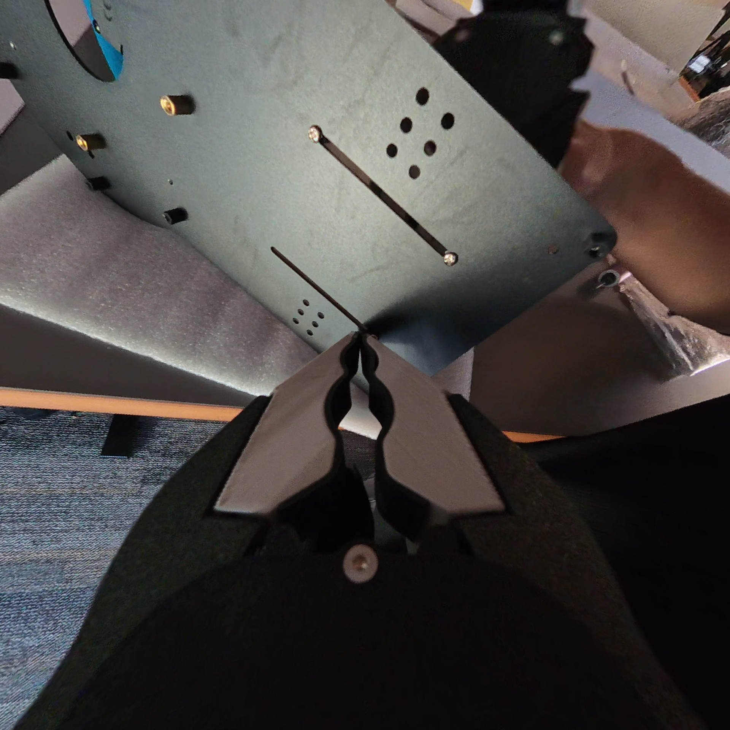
As the crow flies, the point at (49,448) to the orange-edged table @ (118,403) is 124 cm.
As the crow flies, the point at (148,508) to the point at (421,499) is 6 cm.
As the crow flies, the point at (714,602) to the point at (403,135) is 22 cm.
